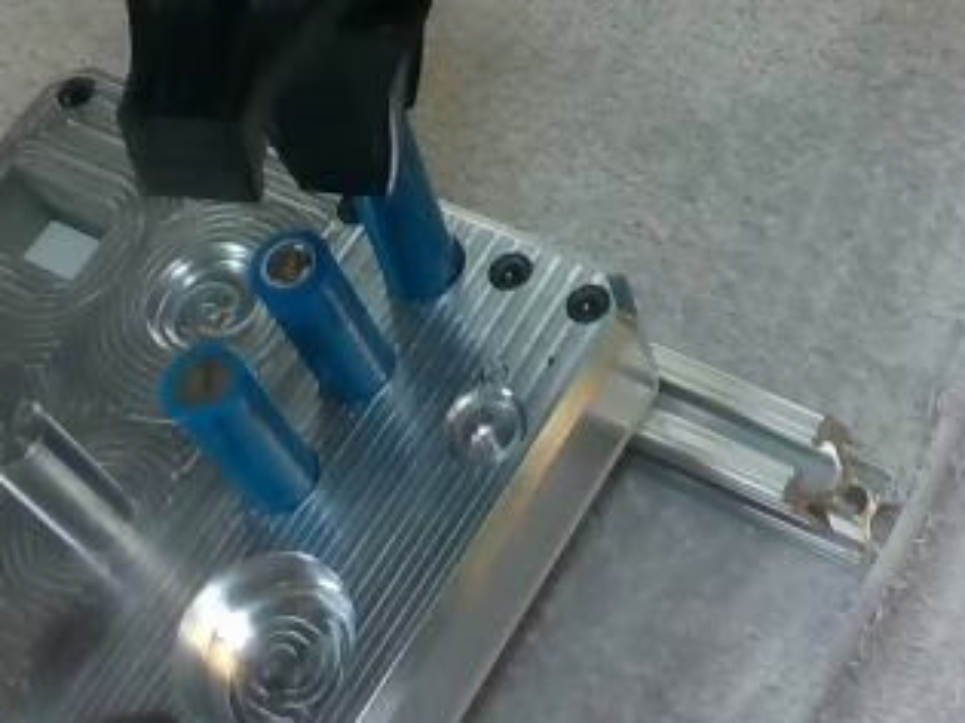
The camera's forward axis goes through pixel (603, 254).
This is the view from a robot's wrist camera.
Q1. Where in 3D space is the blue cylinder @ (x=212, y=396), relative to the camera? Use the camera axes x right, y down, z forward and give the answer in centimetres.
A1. [-7.9, 2.9, 37.9]

